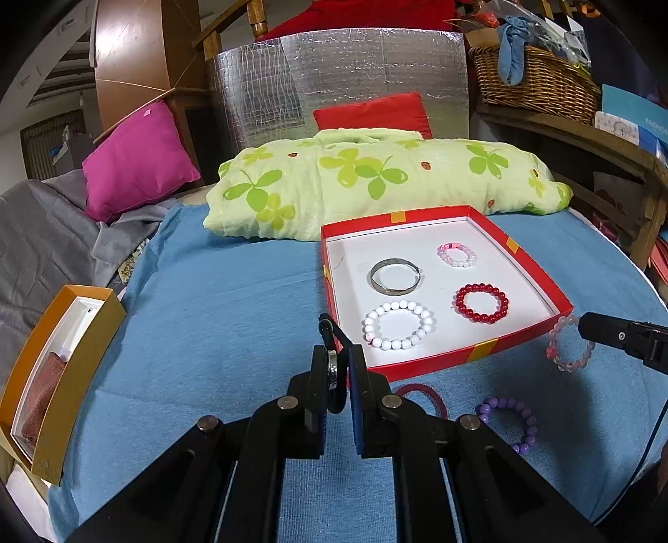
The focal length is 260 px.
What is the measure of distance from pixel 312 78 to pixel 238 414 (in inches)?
40.96

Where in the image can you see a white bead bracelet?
(399, 326)

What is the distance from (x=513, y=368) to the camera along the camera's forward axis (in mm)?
191

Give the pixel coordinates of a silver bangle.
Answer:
(395, 278)

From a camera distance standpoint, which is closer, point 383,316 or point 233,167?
point 383,316

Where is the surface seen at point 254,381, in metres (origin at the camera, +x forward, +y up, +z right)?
(0.231, -0.093, -0.077)

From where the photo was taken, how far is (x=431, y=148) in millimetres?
414

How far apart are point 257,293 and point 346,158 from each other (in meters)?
0.29

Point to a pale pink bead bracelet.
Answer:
[568, 347]

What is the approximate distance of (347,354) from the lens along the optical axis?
116 mm

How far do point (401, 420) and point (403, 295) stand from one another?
229 mm

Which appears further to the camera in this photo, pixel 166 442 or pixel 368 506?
pixel 166 442

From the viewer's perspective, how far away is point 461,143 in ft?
1.36

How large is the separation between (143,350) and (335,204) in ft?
1.24

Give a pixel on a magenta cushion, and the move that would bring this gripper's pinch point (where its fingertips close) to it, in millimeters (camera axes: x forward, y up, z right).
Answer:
[138, 163], offset (378, 387, -558)

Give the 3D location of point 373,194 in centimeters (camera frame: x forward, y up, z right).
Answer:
(40.8, 15.6, 6.7)

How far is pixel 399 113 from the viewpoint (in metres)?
0.76

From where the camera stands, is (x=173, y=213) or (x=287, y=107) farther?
(x=287, y=107)

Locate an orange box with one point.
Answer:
(79,376)

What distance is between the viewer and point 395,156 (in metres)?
0.41

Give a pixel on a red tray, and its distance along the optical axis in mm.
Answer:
(439, 364), 199 mm

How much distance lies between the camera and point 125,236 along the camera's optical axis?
1.512 feet

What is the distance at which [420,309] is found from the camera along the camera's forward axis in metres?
0.26
